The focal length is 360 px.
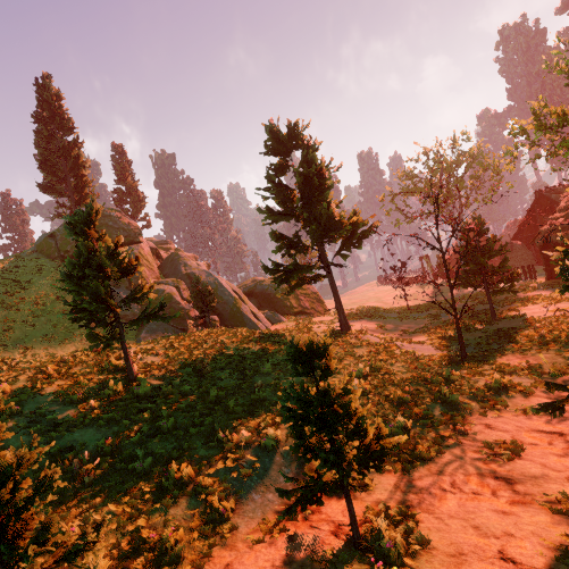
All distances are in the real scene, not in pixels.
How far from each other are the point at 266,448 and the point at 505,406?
758 cm

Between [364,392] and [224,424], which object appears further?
[364,392]

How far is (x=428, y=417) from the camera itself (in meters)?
10.5

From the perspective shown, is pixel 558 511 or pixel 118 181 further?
pixel 118 181

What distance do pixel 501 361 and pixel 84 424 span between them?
1524 centimetres

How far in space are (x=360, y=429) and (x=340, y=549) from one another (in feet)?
6.42

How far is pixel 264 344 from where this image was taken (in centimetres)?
1679

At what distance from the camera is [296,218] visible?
20218 millimetres

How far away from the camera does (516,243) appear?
41.6 meters

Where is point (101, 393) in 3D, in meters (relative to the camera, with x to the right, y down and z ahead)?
(-5.84, 3.49, 10.94)

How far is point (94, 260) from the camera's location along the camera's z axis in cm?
1054

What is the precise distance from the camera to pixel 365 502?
7.10m

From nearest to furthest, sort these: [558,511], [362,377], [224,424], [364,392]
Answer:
[558,511]
[224,424]
[364,392]
[362,377]

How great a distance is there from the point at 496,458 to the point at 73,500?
9.36m

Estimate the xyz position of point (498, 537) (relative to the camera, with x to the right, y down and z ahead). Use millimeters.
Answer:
(3372, 4036, 5700)

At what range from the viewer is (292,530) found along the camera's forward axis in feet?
21.1

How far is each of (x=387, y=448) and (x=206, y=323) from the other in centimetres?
2138

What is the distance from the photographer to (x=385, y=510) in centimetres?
653

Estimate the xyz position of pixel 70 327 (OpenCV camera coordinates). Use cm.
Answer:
(-1313, 269, 2128)

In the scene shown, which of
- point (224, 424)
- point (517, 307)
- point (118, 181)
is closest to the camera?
point (224, 424)

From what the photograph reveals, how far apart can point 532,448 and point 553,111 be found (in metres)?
18.7

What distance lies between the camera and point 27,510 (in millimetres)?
3580
